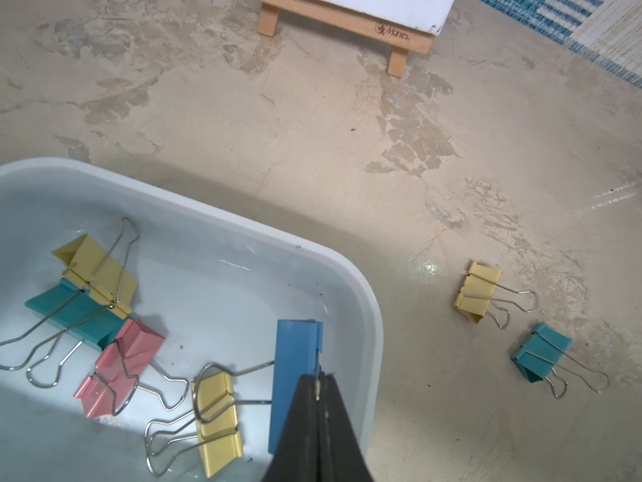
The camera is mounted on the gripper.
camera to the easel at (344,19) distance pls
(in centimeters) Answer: 26.9cm
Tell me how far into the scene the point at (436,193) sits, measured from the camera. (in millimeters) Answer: 301mm
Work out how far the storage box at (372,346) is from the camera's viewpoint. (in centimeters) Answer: 16.4cm
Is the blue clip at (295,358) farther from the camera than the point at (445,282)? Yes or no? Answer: No
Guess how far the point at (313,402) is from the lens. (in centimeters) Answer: 7.9cm
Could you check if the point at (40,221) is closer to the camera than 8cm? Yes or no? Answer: No
